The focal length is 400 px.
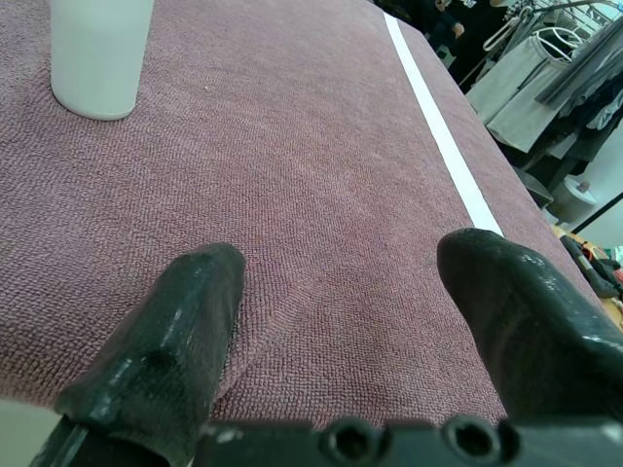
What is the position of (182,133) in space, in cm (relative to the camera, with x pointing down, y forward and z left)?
(-4.2, 17.8, 5.9)

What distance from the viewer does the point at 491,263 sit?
81mm

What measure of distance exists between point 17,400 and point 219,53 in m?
0.237

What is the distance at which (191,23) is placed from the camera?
0.277 metres

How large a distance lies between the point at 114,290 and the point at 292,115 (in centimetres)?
17.1

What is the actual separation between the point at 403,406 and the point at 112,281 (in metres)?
0.097

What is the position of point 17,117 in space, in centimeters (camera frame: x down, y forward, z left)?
(-3.9, 14.1, 10.6)

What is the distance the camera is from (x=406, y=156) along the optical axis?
0.292 metres

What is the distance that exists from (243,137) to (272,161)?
0.80 inches

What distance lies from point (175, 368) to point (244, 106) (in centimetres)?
19.0

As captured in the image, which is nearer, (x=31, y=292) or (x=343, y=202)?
(x=31, y=292)

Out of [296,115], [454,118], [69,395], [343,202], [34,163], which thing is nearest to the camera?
[69,395]

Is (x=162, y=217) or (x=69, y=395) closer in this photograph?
(x=69, y=395)

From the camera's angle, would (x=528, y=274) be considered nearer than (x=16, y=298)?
Yes

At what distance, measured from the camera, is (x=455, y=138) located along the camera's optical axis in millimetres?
379

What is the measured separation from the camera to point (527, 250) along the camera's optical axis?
8.0cm

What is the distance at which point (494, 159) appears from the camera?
39.0 cm

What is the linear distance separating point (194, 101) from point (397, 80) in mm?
294

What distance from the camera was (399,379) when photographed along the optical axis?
13.4cm

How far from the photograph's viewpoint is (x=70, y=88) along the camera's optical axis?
0.487 ft

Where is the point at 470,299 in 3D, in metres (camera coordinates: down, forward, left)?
(0.017, 0.090, -0.036)

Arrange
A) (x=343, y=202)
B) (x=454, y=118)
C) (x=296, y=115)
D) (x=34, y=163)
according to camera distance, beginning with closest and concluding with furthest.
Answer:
(x=34, y=163)
(x=343, y=202)
(x=296, y=115)
(x=454, y=118)

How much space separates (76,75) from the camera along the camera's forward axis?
5.72 inches
